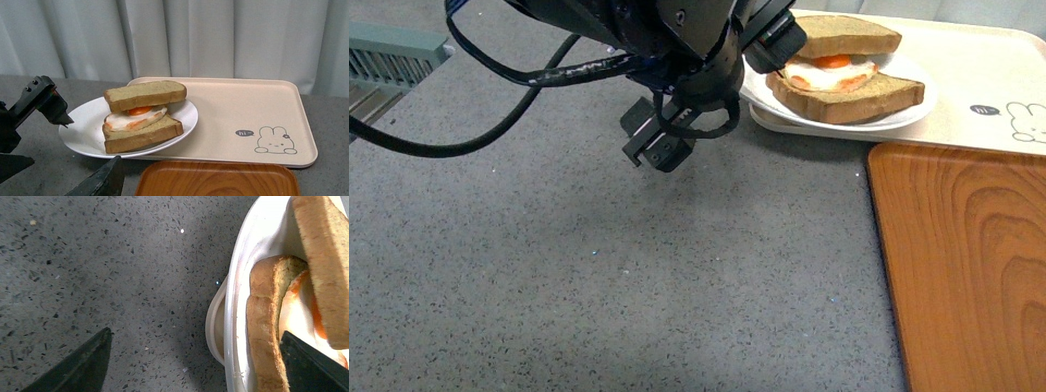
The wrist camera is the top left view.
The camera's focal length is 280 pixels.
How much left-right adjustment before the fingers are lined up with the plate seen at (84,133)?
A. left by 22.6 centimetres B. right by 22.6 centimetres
A
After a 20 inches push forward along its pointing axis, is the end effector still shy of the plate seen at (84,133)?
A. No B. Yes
A
